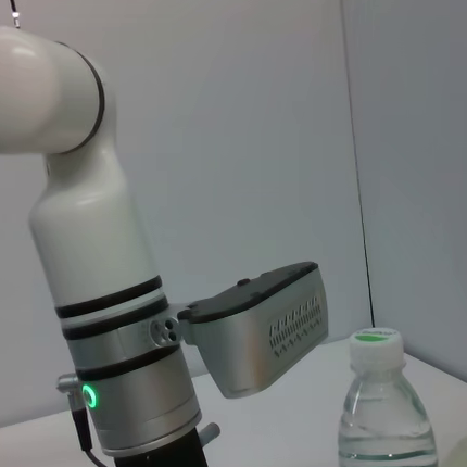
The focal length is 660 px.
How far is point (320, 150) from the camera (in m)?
0.89
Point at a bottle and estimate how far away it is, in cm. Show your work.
Pixel: (389, 466)
Endpoints: (340, 426), (428, 421)
Size in the image = √((428 − 340)² + (426 − 421)²) = 88 px
Actual size ≈ 5.3 cm
Distance from the camera = focal length × actual size / size in the image = 660 × 5.3 / 88 = 39.8 cm
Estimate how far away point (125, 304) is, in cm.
33.5
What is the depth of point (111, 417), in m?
0.34
